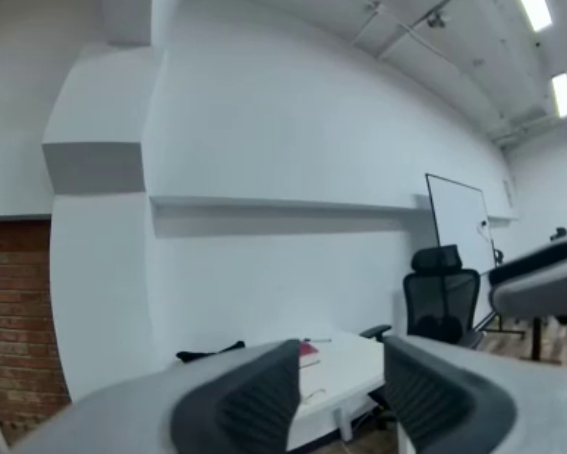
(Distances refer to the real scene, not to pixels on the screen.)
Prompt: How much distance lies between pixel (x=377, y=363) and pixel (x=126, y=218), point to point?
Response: 103.3 cm

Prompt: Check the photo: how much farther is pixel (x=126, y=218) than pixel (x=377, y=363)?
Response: 13.7 cm

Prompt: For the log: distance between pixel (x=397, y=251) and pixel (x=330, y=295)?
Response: 64.9 cm

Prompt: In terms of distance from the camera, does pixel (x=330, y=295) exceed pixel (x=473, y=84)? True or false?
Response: false

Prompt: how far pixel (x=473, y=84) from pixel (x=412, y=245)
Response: 211.5 cm

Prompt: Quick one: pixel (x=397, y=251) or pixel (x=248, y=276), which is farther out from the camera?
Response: pixel (x=397, y=251)

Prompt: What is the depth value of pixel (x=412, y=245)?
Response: 150.5 cm

